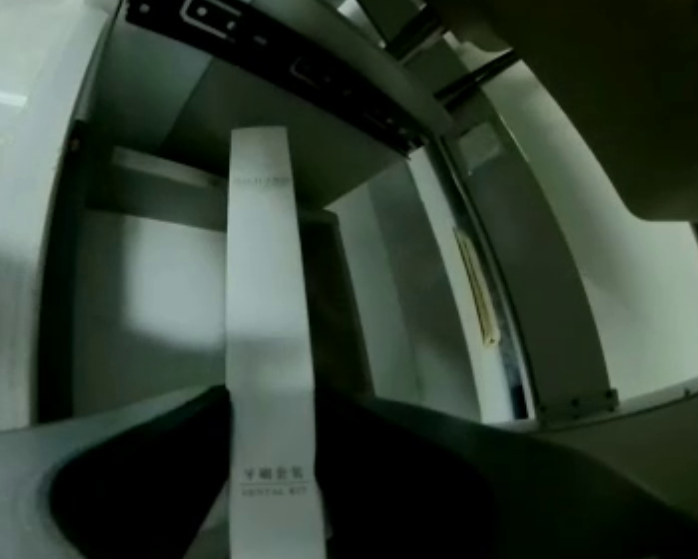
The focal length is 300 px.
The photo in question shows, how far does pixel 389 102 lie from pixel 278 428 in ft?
0.619

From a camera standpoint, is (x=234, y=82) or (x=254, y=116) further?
(x=254, y=116)

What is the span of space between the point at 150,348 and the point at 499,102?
1.704ft

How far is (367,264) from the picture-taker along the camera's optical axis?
461 mm

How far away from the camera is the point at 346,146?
21.0cm

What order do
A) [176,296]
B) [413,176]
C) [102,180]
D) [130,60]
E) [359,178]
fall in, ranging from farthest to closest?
[413,176]
[359,178]
[176,296]
[102,180]
[130,60]

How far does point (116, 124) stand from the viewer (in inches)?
4.97

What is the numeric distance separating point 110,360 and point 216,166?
0.145 m

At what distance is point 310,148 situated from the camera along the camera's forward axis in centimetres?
20.1

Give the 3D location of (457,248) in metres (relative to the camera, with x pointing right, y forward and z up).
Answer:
(0.191, 0.537, 0.051)

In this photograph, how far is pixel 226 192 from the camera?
0.183 meters

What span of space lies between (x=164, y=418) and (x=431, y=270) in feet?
1.471

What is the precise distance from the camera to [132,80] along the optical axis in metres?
0.105

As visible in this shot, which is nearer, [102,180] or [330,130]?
[102,180]

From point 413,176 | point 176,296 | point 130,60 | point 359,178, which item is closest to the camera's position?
point 130,60

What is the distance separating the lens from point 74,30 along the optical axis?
6.1 centimetres

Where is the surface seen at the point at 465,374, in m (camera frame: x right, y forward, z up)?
(0.164, 0.426, -0.132)

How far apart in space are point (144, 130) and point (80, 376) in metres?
0.148

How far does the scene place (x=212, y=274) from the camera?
210 millimetres

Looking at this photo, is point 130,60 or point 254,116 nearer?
point 130,60

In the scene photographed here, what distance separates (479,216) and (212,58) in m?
0.373

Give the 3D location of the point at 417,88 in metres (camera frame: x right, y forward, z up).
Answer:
(0.049, 0.177, 0.120)

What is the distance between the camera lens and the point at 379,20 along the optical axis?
21.73 inches
